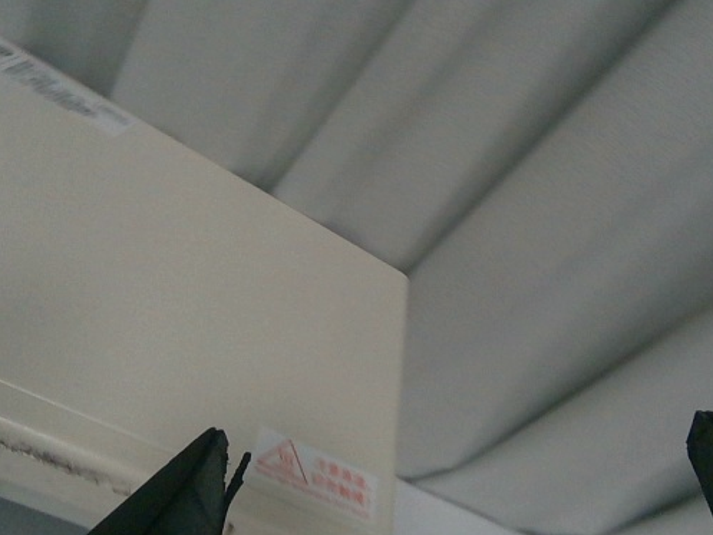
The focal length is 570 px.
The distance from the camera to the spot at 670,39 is twenty-six centimetres.
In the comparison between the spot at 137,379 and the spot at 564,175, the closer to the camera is the spot at 137,379.
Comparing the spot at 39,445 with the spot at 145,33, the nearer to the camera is the spot at 39,445.
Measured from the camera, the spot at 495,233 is thirty-four centimetres away.
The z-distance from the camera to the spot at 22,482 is nineteen centimetres.
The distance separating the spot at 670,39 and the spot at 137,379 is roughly twenty-eight centimetres.
